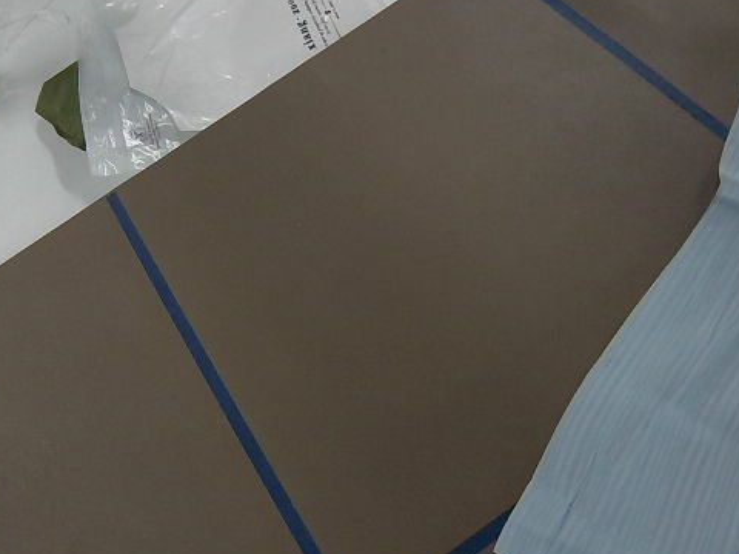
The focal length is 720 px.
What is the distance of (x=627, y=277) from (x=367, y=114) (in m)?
0.242

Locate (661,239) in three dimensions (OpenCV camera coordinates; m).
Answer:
(0.197, -0.026, 0.497)

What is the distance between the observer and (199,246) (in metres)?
0.565

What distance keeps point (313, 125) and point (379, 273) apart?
0.153 meters

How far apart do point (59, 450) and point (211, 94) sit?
396 mm

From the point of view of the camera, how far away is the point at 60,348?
0.548 m

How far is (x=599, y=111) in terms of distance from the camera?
1.802ft

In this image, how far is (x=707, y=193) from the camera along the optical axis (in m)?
0.506

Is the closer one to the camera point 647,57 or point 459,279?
point 459,279

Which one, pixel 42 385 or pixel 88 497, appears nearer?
pixel 88 497

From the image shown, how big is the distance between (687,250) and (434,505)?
23.8 cm

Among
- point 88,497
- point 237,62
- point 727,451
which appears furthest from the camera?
point 237,62

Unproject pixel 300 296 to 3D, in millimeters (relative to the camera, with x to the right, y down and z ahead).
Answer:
(-51, 14, 530)

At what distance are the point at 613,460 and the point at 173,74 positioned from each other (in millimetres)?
571

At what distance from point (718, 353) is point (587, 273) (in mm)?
93

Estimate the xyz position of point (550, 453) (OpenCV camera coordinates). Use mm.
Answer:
(111, 108, 451)

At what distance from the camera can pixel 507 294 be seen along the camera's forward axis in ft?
1.642

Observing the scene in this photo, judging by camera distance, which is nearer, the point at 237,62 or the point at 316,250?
the point at 316,250

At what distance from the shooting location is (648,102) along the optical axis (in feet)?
1.789

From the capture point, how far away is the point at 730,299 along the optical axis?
1.545 feet

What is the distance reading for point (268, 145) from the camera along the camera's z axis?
23.43 inches

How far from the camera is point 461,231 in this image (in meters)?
0.528

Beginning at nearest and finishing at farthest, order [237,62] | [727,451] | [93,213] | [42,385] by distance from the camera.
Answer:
1. [727,451]
2. [42,385]
3. [93,213]
4. [237,62]
